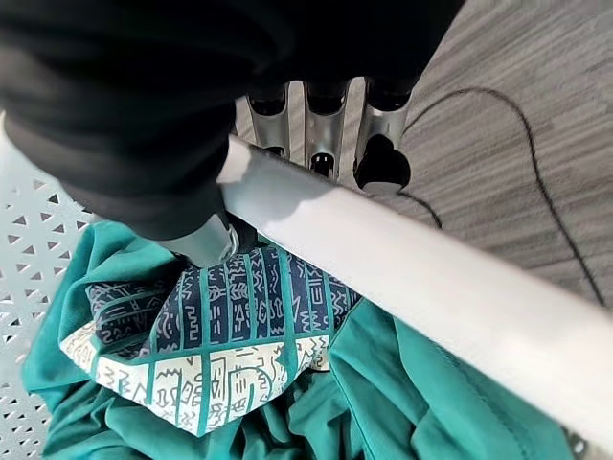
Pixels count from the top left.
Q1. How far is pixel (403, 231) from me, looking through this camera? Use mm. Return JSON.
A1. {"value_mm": 76}

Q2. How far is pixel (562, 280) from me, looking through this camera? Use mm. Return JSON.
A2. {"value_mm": 545}

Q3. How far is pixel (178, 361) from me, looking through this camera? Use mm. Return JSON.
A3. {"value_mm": 121}

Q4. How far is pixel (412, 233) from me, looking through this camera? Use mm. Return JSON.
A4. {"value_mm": 76}

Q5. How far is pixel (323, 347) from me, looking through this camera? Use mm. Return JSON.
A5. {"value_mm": 132}

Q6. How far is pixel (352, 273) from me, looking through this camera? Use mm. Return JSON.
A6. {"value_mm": 76}

